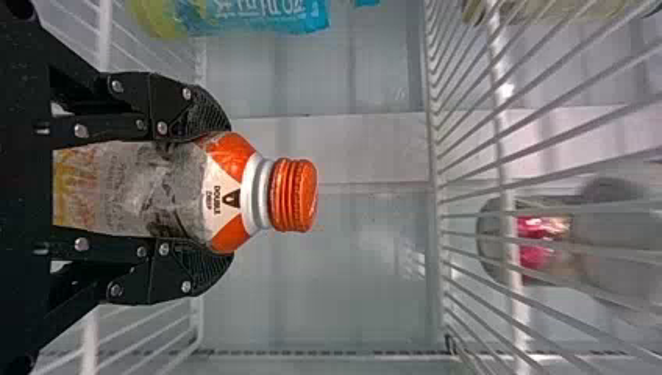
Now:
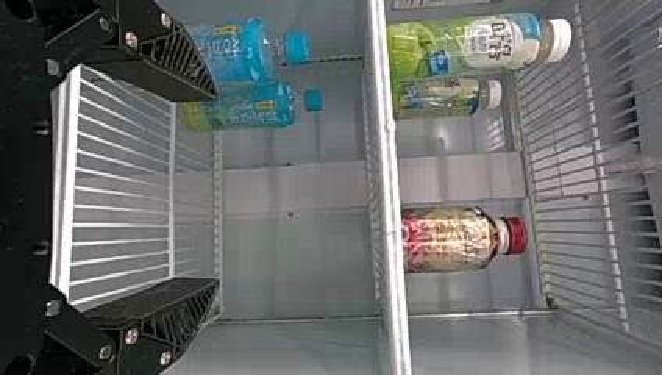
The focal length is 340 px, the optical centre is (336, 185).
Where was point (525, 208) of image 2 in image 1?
out of view
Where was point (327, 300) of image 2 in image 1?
[362, 323]
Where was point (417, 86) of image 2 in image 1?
out of view
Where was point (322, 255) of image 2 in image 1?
[356, 253]
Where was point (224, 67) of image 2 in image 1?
out of view
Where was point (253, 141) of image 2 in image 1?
[255, 80]
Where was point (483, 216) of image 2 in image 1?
out of view
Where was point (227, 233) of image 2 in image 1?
hidden
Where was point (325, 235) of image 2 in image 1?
[361, 223]
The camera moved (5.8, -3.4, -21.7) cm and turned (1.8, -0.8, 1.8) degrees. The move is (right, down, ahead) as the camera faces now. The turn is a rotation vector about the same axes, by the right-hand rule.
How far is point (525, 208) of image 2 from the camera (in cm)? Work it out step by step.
Match in image 1: out of view, so can't triangulate
Depth by eye ≈ 60.0 cm
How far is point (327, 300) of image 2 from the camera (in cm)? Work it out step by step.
Match in image 1: (362, 323)
Lens distortion: small
Corrected for the turn = (362, 323) rotated by (-1.8, 0.8, -1.8) degrees = (372, 335)
Shift in x = 372 - 327 = 45 px
Pixels from centre = 372 - 336 = 36 px
Depth = (focal length · move right - pixels from centre · move ahead) / shift = (340 · 5.8 - 36 · (-21.7)) / 45 = (1972 - (-781.2)) / 45 = 2753.2 / 45 = 61.2 cm
